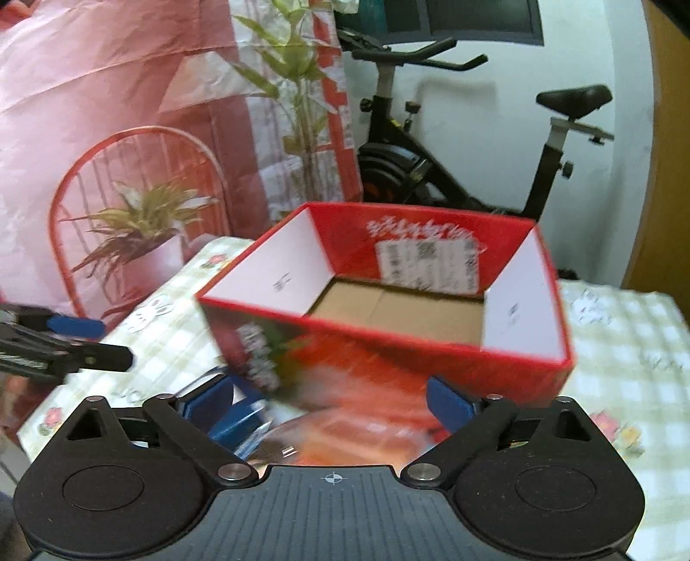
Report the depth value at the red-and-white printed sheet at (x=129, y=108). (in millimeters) 441 millimeters
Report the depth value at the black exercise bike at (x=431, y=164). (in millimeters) 971 millimeters
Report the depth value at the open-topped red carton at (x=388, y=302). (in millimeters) 432 millimeters
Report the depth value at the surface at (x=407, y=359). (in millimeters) 207 millimeters
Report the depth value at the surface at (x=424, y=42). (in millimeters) 961 millimeters
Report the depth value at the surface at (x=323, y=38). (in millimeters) 717 millimeters
